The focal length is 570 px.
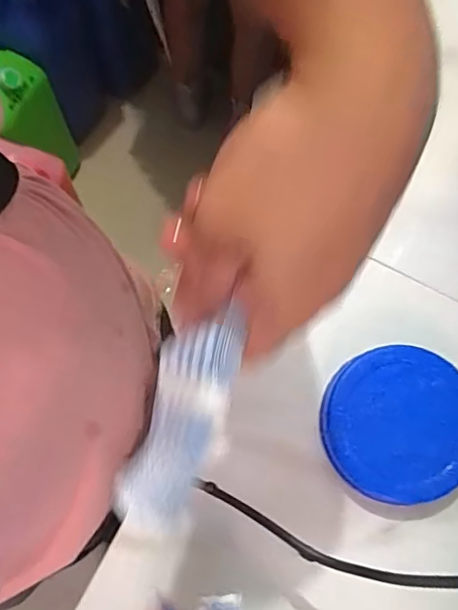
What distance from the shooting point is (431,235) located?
1.737ft

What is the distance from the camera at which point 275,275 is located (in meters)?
0.219

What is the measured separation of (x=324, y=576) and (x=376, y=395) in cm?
14.2

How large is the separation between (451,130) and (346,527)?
1.211 ft

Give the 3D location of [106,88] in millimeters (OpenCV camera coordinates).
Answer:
(-312, -551, 1499)

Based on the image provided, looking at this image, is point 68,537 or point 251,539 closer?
point 68,537

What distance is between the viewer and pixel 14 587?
35.8 centimetres

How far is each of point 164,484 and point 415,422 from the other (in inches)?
9.76

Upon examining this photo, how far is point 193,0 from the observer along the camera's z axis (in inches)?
45.39

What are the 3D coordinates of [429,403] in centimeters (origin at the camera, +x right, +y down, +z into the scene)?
(15.5, 7.6, 43.4)

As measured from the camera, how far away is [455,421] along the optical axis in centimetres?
42.9

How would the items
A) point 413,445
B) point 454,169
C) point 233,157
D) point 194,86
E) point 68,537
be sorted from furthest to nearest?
1. point 194,86
2. point 454,169
3. point 413,445
4. point 68,537
5. point 233,157

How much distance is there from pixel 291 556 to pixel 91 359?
0.221 m

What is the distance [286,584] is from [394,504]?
4.01 inches

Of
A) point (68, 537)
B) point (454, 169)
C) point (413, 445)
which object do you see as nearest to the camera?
point (68, 537)

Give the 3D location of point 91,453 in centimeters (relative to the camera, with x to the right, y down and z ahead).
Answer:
(-9.0, 9.8, 37.2)

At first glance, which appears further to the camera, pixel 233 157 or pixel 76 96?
pixel 76 96

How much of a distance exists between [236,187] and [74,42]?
1342mm

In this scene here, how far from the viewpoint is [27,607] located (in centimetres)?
119.9

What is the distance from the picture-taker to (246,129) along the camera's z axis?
21.7 centimetres

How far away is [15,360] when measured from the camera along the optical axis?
28.9cm

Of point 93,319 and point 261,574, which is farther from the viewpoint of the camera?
point 261,574

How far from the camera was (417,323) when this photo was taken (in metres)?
0.463
